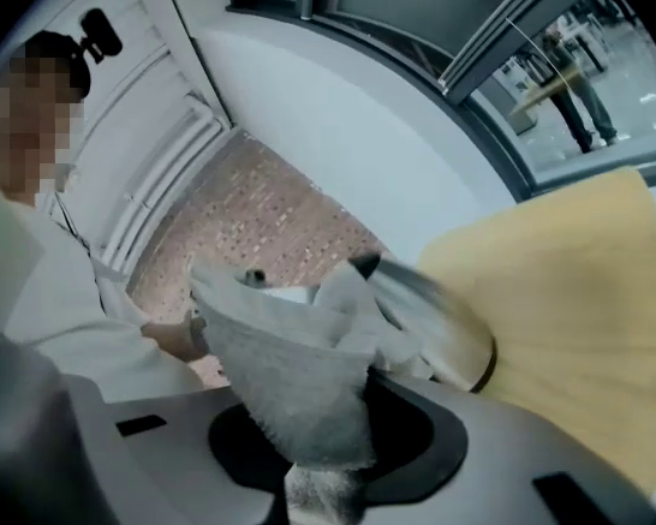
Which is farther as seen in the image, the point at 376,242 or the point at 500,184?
the point at 376,242

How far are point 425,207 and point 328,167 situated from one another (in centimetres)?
72.9

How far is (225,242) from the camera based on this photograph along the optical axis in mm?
1556

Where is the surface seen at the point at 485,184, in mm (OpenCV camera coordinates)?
(644, -339, 578)

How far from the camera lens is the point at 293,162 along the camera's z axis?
1545 mm

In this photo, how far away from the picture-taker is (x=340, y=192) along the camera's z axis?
1421 millimetres

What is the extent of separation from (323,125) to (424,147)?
563mm

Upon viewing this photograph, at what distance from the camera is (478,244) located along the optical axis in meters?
0.35

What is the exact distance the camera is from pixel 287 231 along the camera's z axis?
5.267ft

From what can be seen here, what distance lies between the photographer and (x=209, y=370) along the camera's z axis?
4.598 feet

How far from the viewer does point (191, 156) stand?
1.40 meters

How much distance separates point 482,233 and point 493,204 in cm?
41.2

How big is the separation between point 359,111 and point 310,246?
1.13 metres

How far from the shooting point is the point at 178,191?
151.3 cm

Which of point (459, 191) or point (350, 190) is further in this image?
point (350, 190)

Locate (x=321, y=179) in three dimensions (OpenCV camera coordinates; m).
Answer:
(-0.060, -0.693, 1.470)

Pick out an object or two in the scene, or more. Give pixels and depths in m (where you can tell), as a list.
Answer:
- blurred steel kettle [442, 321]
- brick wall [262, 225]: 1.591 m
- grey cloth [298, 369]

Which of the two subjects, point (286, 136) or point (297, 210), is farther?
point (297, 210)
